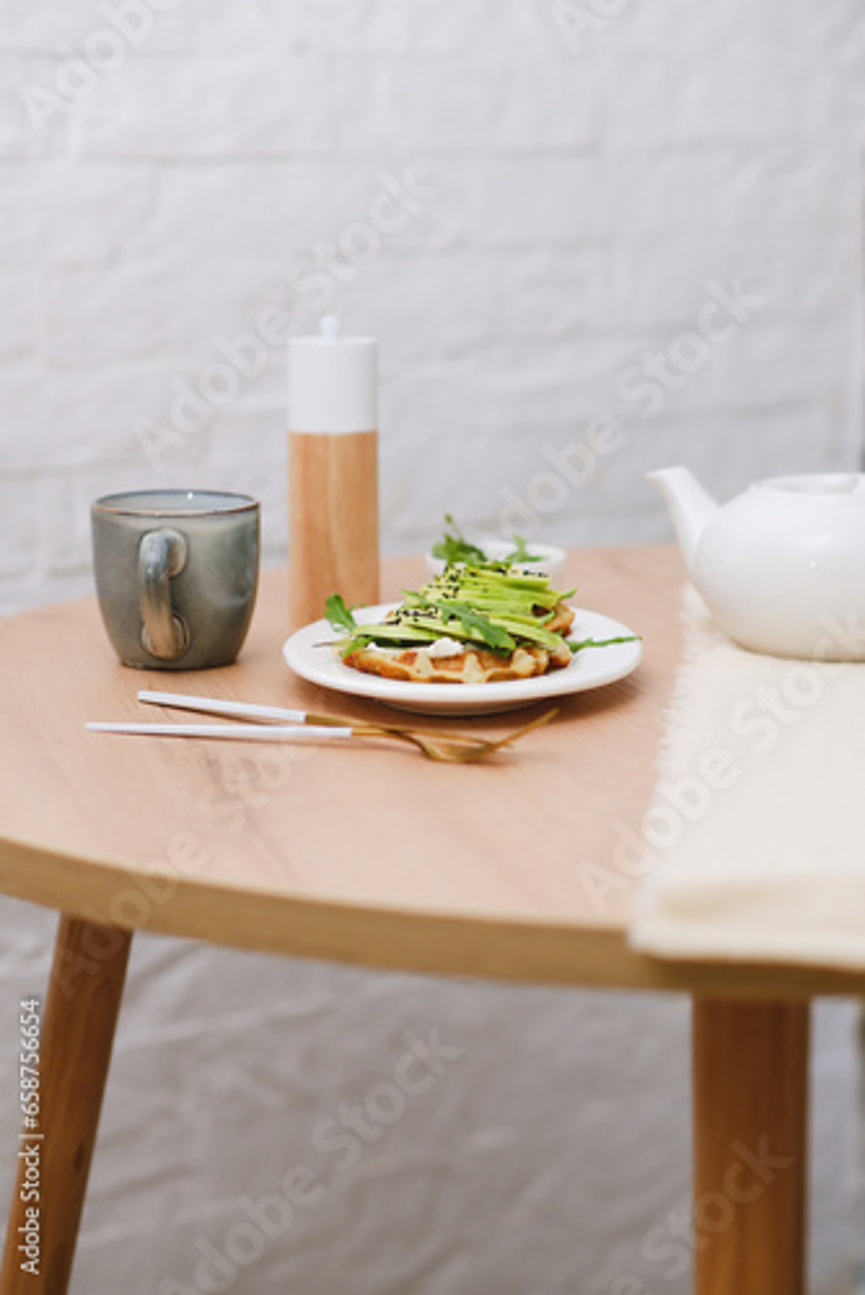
Would you say the surface at <63, 524> or the white plate located at <464, 695> is farther from the camera? Return JSON.
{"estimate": "surface at <63, 524>"}
How much distance separates the camera from the gray ceramic mug located at <177, 576> in meters? Return JSON.
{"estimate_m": 1.234}
The food on plate located at <464, 628> is how far from the camera in meters? Return JSON.
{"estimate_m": 1.194}
What depth would a depth sensor at the camera report for the surface at <729, 1042> in meters? Return JSON.
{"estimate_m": 1.078}
Give me the depth of the surface at <845, 607>. Measure in meters. Return JSON.
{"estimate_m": 1.231}
